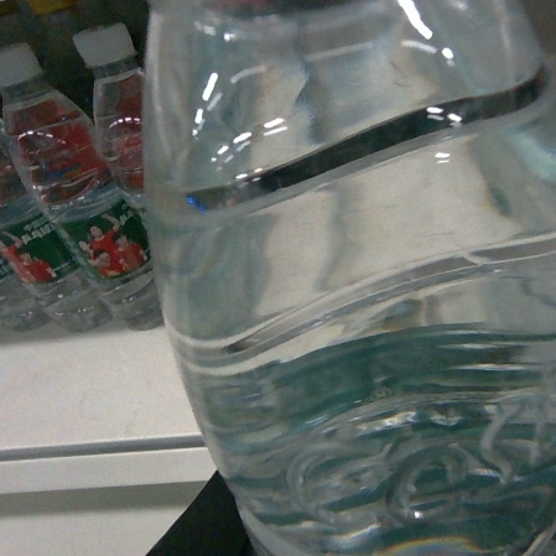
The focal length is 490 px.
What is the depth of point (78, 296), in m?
0.411
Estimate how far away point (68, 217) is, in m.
0.345
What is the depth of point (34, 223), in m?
0.367
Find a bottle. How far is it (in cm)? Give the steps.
Location: (63, 172)
Opposite edges: (3, 50), (148, 327)
Size in pixels = √((148 - 3)² + (327 - 50)²) = 313 px
Physical size ≈ 22.0 cm
Depth = focal length · physical size / size in pixels = 490 · 22.0 / 313 = 34.4 cm
